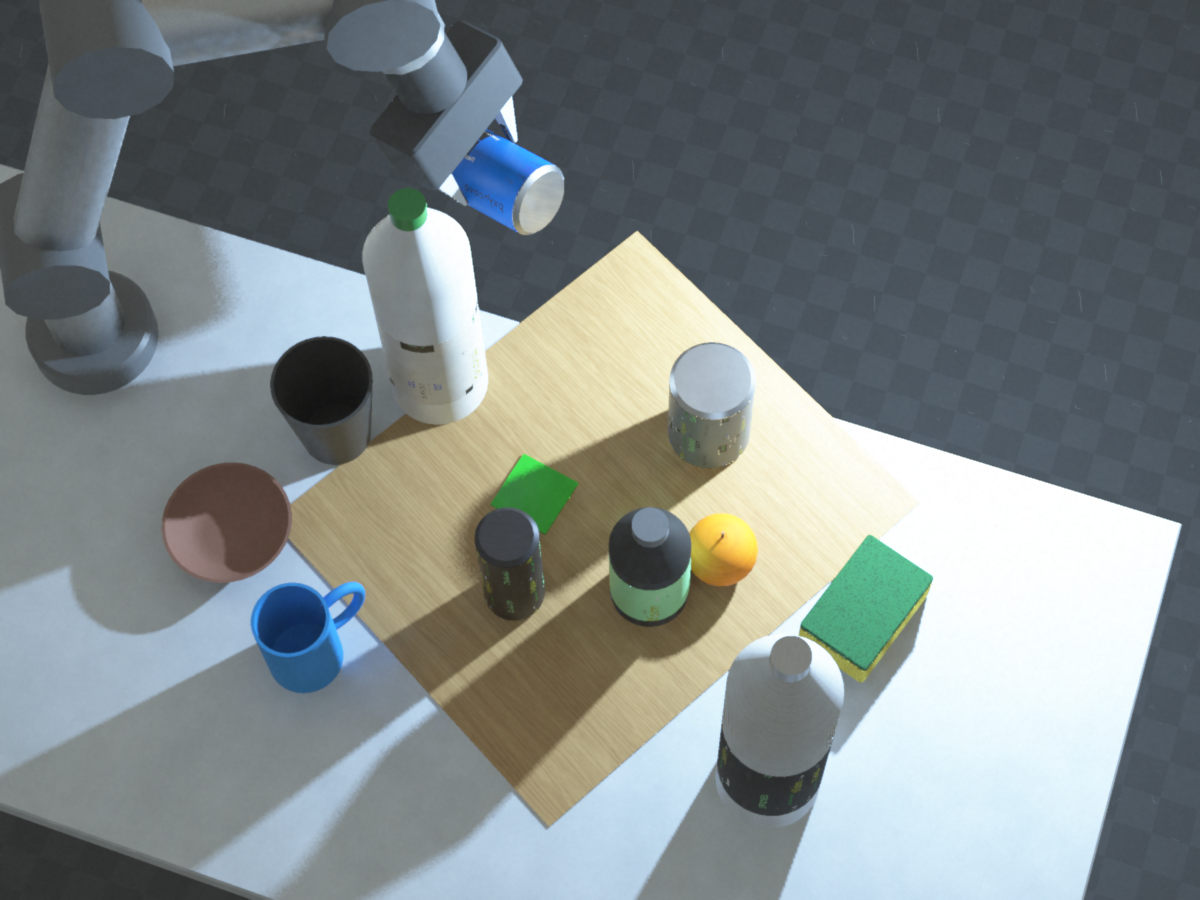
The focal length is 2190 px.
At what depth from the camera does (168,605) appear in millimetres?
1916

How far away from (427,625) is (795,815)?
35.8 cm

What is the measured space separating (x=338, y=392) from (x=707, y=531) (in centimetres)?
36.2

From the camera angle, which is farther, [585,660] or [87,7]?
[585,660]

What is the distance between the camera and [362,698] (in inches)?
73.93

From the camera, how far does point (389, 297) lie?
1.775 m

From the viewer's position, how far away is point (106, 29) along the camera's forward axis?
1.576m

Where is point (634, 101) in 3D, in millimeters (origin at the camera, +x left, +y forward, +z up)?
(-45, 2854, 453)

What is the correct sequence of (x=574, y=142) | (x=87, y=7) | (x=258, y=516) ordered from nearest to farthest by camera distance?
1. (x=87, y=7)
2. (x=258, y=516)
3. (x=574, y=142)

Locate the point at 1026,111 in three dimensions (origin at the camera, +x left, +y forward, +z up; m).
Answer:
(-0.551, 2.838, 0.438)

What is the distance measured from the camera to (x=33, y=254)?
1.812 meters

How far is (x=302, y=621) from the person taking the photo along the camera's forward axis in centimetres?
189.8

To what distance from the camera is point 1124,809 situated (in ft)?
8.052

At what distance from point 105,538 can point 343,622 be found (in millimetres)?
237

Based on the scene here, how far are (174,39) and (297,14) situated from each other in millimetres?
94

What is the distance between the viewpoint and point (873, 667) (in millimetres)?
1874

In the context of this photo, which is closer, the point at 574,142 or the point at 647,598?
the point at 647,598
